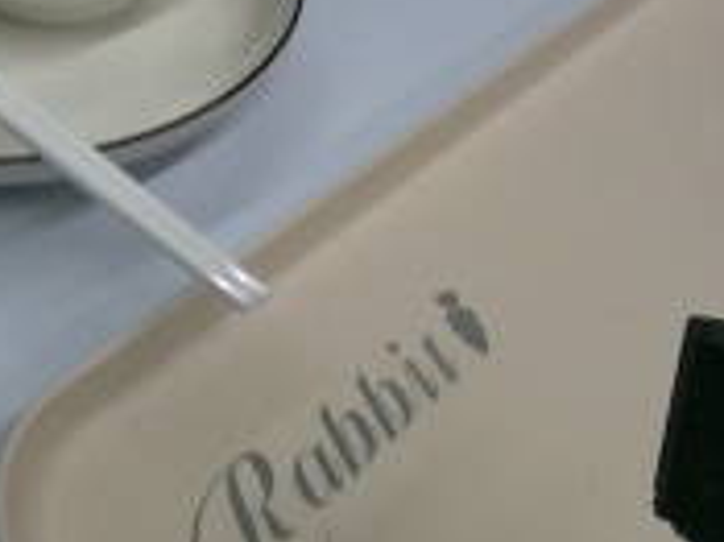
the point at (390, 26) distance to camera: 32 centimetres
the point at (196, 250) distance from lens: 19 centimetres
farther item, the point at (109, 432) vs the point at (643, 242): the point at (643, 242)
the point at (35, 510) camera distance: 18 centimetres
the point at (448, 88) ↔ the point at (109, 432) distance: 17 centimetres
